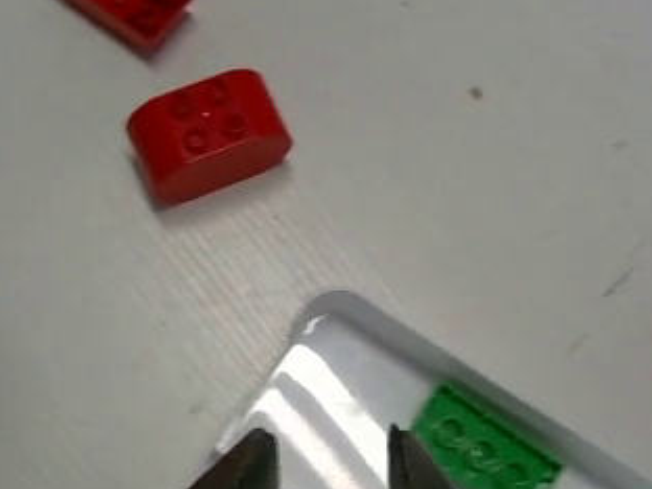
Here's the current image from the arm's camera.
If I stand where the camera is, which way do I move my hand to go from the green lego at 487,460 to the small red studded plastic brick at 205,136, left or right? left
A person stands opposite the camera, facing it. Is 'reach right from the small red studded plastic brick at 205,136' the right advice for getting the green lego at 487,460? no
